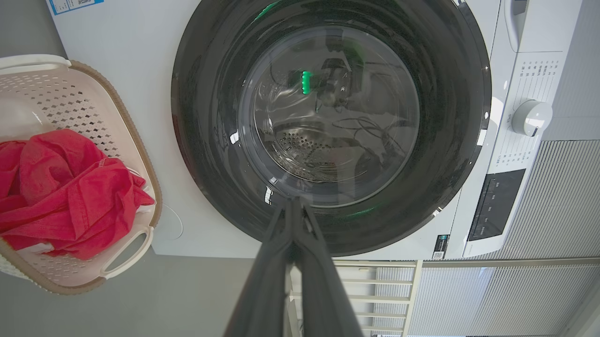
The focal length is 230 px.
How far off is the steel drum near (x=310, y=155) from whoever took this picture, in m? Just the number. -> 0.396
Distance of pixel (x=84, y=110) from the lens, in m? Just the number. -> 0.345
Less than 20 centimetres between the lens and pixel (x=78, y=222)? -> no
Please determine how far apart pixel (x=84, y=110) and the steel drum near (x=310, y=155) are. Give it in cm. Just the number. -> 36.3
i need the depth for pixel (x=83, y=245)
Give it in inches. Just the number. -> 11.9
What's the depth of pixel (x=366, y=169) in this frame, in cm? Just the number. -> 38.4
